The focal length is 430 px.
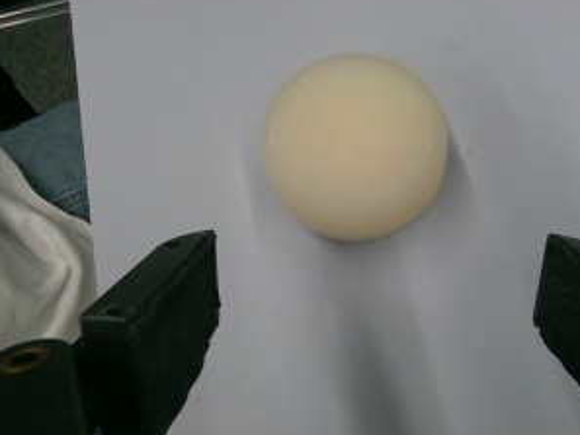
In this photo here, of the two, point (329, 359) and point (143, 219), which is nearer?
point (329, 359)

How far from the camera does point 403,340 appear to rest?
0.153 m

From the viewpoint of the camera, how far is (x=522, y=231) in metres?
0.156

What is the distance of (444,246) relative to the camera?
0.526 feet

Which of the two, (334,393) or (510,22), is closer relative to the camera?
(334,393)

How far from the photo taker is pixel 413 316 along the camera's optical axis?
15.5cm

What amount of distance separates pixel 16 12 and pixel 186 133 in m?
1.193

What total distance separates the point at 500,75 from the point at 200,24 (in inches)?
5.64

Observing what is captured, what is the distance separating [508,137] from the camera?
0.168 metres

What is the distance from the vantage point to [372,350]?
0.154 meters

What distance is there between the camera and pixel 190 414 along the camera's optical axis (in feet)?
0.525

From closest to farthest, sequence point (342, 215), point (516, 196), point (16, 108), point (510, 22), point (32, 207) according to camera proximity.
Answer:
1. point (342, 215)
2. point (516, 196)
3. point (510, 22)
4. point (32, 207)
5. point (16, 108)

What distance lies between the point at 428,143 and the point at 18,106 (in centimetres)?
52.9

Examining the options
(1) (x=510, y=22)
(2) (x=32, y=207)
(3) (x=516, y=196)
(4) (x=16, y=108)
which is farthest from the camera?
(4) (x=16, y=108)

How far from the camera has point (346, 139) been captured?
5.46 inches

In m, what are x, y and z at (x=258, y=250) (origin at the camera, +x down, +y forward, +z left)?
(0.013, 0.174, 0.012)

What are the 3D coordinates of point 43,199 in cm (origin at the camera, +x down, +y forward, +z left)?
(-1.2, 30.3, 16.4)

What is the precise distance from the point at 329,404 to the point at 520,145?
5.03 inches

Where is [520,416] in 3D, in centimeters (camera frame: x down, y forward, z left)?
(7.0, 13.9, -8.0)

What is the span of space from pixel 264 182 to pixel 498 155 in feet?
0.322

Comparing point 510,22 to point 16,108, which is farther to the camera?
point 16,108

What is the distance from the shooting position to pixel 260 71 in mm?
199

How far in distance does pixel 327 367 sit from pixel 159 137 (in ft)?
0.405
